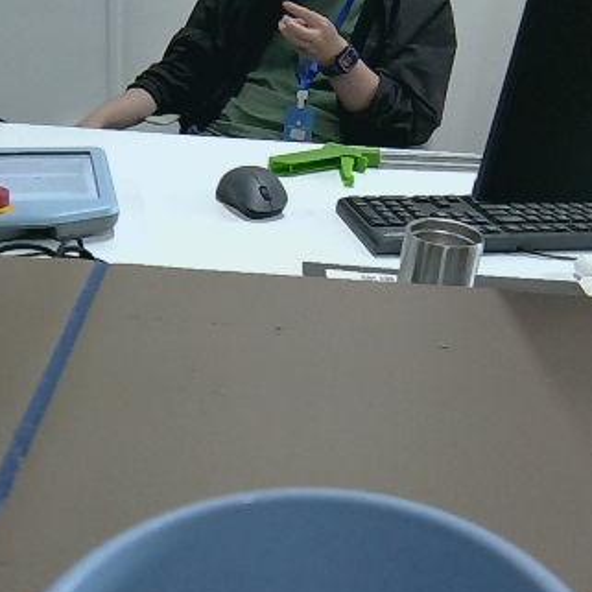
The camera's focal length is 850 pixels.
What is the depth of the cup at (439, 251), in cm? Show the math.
Real size: about 5.6 cm
Edges: (400, 249), (479, 254)
Size in the image = sqrt((479 - 400)^2 + (254 - 249)^2) = 79 px
Depth = focal length * real size / size in the image = 850 * 5.6 / 79 = 60.3 cm
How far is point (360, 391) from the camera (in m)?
0.467
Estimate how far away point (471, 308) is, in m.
0.566
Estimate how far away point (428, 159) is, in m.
1.186
